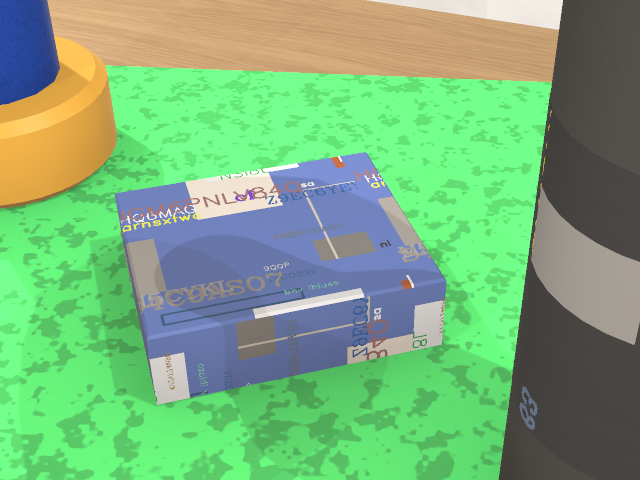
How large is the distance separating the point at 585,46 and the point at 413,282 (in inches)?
5.05

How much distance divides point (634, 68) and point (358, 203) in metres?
0.17

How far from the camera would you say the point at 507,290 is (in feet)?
1.07

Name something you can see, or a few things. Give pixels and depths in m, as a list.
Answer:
- box (275, 275): 0.292 m

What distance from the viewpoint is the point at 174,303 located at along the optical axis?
0.28 meters

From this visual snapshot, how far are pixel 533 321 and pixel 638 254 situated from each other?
39 mm

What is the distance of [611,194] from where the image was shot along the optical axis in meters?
0.18

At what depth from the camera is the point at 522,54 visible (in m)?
0.47

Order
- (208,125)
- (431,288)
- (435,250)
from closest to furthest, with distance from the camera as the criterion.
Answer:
(431,288)
(435,250)
(208,125)

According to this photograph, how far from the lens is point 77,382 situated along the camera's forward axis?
11.63 inches

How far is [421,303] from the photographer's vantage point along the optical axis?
29.3cm

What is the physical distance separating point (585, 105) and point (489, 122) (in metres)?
0.24

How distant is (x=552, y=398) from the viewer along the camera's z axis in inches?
8.33

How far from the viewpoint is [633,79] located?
163 millimetres

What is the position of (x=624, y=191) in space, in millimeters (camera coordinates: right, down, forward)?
(53, -8, 174)

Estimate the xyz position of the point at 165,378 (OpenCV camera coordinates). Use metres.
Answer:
(-0.043, 0.039, 0.282)

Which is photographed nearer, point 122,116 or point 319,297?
point 319,297

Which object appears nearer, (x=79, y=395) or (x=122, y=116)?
(x=79, y=395)
